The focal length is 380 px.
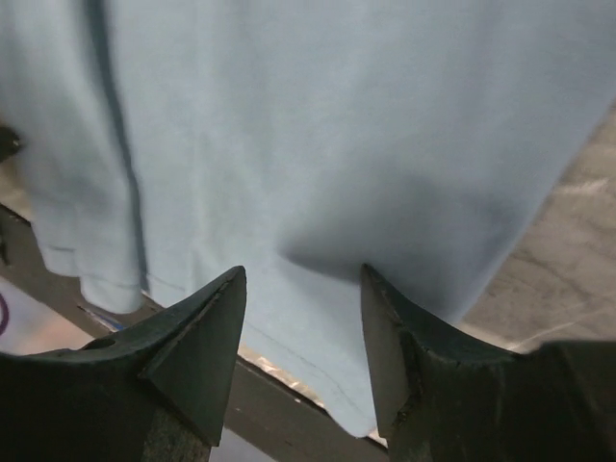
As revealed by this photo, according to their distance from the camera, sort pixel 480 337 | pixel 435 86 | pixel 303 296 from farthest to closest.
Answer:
pixel 303 296 > pixel 480 337 > pixel 435 86

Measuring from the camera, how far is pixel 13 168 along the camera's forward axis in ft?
0.819

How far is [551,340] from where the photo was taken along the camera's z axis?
0.128 metres

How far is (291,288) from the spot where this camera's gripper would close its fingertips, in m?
0.027

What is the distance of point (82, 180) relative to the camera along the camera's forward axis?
20.8 cm

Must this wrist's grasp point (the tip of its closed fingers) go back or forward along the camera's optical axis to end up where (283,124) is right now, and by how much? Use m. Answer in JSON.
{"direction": "back", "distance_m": 0.020}

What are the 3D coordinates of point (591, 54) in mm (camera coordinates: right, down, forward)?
(58, -37, 79)

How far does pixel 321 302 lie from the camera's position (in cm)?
16.9

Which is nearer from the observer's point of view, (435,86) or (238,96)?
(435,86)

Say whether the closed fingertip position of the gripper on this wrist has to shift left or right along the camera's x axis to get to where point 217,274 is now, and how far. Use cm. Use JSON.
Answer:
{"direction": "left", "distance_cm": 4.6}

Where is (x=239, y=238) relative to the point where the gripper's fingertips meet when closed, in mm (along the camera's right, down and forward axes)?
(-30, -14, 25)

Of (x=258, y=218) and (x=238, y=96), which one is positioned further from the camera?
(x=258, y=218)

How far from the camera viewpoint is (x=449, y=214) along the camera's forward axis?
0.379 ft

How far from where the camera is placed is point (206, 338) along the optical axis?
0.096 meters

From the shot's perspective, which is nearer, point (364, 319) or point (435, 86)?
point (435, 86)

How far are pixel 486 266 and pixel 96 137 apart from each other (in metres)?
0.182

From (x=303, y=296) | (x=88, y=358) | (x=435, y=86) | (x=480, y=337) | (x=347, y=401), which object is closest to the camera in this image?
(x=88, y=358)

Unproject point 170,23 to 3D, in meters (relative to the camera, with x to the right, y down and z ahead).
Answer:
(-0.050, -0.071, 0.130)

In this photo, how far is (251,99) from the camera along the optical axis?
13.0 centimetres

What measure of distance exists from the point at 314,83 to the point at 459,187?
0.053 metres

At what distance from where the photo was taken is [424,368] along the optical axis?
61 mm

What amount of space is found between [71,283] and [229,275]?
250mm

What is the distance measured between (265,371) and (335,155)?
0.168 metres

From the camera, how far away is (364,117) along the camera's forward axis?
0.113 metres

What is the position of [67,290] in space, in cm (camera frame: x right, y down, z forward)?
(-21.4, 5.3, 32.3)

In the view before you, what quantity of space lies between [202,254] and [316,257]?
72 mm

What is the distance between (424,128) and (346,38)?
3.3 centimetres
